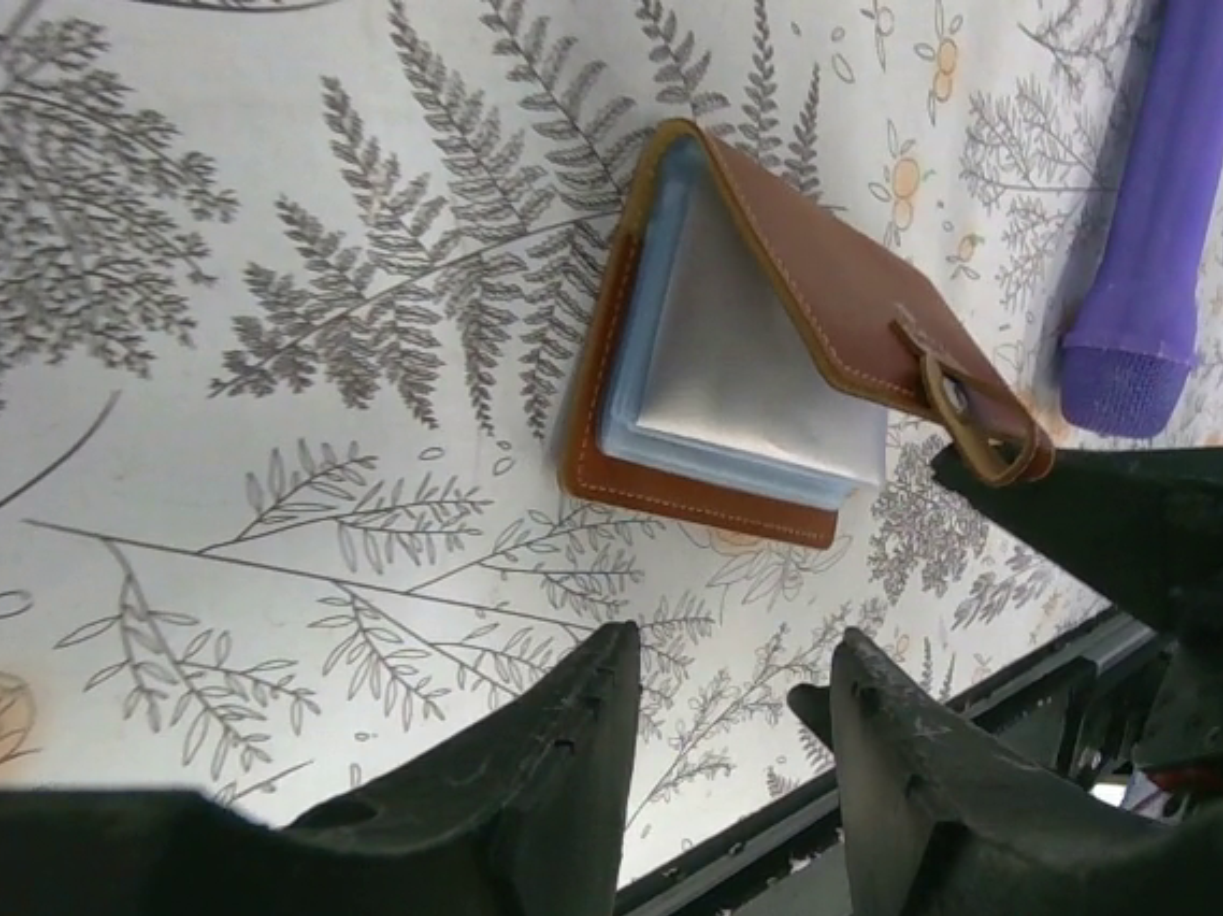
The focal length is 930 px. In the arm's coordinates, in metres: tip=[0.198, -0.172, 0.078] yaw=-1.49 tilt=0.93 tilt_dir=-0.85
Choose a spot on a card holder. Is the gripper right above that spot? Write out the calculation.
Card holder: pixel (888, 342)
Where the gripper would land: (485, 530)
Gap right in the image ≈ 0.064 m
Gap up in the image ≈ 0.038 m
Image right, in the arm's axes = (cos(yaw), sin(yaw)) = (cos(-1.49), sin(-1.49)) = (0.081, -0.997)
Image up, in the arm's axes = (-sin(yaw), cos(yaw)) = (0.997, 0.081)
Move = gap right × image right + gap up × image up = 0.064 × (0.081, -0.997) + 0.038 × (0.997, 0.081) = (0.043, -0.061) m
Goal = tip + move = (0.198, -0.172) + (0.043, -0.061) = (0.241, -0.233) m
Length of the move = √(0.043² + (-0.061)²) = 0.075 m
Lined up (within 0.02 m)? 0.075 ≥ 0.02, so no
